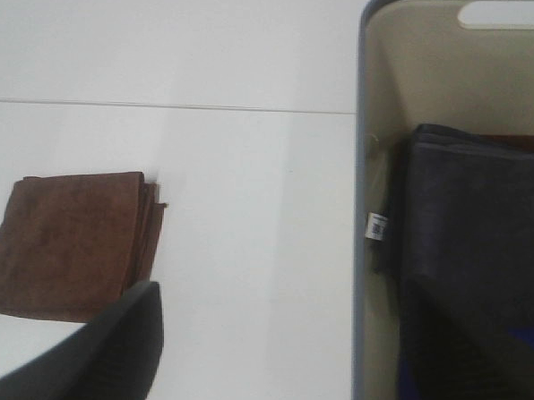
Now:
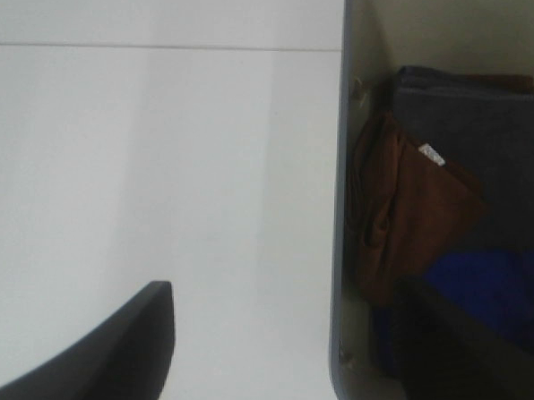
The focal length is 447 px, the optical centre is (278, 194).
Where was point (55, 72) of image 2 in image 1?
[74, 130]
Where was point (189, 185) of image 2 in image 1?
[196, 241]
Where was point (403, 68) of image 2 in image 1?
[420, 126]
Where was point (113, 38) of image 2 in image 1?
[134, 99]
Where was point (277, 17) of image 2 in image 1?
[294, 83]
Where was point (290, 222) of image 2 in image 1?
[302, 283]
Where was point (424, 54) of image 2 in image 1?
[441, 112]
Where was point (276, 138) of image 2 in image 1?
[289, 195]
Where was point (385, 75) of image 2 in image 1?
[402, 134]
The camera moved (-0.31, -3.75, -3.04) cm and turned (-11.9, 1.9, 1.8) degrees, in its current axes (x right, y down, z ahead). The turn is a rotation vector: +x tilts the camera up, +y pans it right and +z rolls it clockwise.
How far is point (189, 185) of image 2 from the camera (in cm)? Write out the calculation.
In image 1: (196, 241)
Lens distortion: small
Corrected for the turn = (196, 241) rotated by (11.9, -1.9, -1.8) degrees = (181, 151)
Disparity in y = 151 - 185 = -34 px
Pixels from centre = 151 - 194 = -43 px
Depth = (focal length * move down - pixels from centre * move ahead) / disparity = (447 * (-3.75) - (-43) * (-3.04)) / (-34) = (-1676.25 - 130.72) / (-34) = -1806.97 / (-34) = 53.1 cm
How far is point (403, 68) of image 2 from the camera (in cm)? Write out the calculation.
In image 1: (420, 126)
Lens distortion: small
Corrected for the turn = (420, 126) rotated by (11.9, -1.9, -1.8) degrees = (408, 23)
Disparity in y = 23 - 68 = -45 px
Pixels from centre = 23 - 194 = -171 px
Depth = (focal length * move down - pixels from centre * move ahead) / disparity = (447 * (-3.75) - (-171) * (-3.04)) / (-45) = (-1676.25 - 519.84) / (-45) = -2196.09 / (-45) = 48.8 cm
